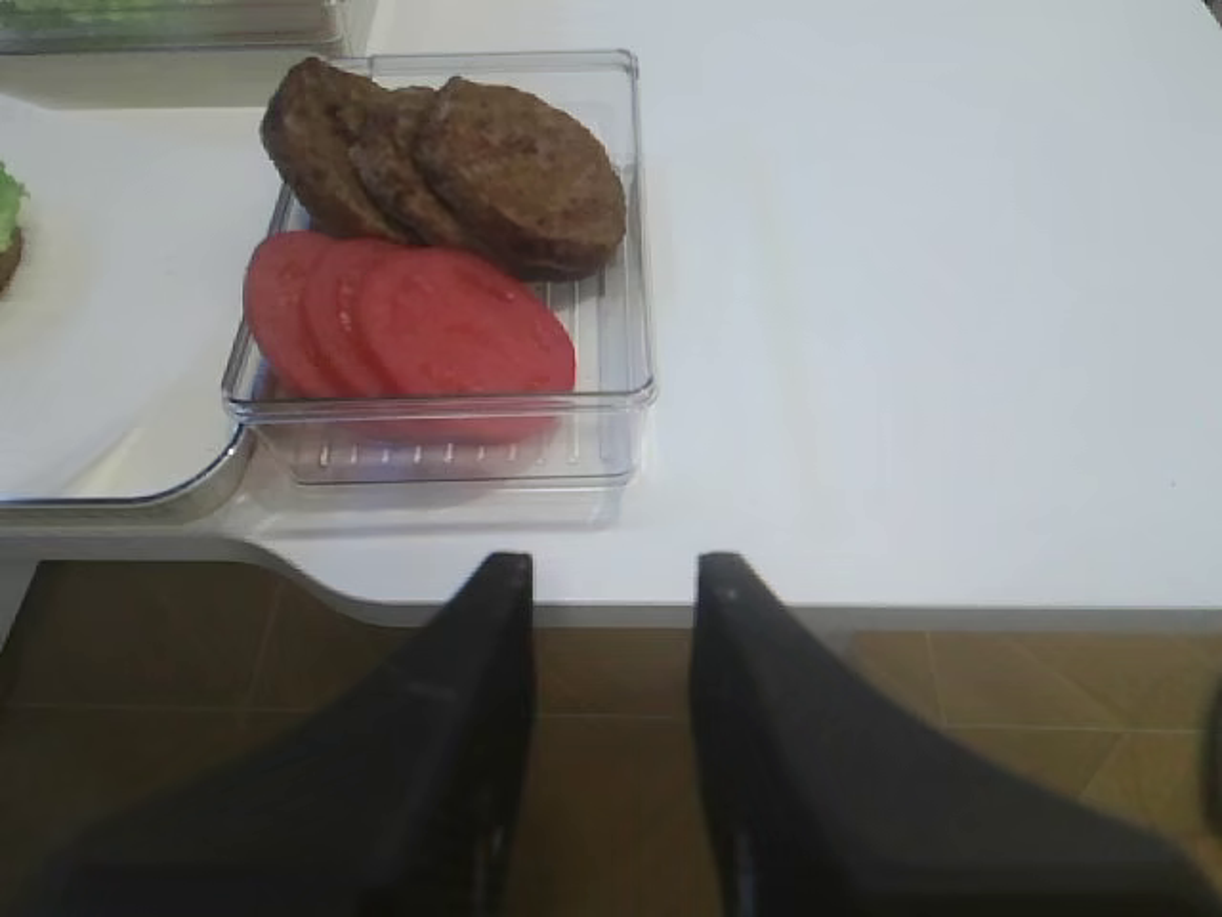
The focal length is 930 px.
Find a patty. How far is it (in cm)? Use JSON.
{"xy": [520, 170], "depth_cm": 36.6}
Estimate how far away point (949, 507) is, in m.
0.32
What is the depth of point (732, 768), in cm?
9.1
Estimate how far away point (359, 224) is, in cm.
33.9
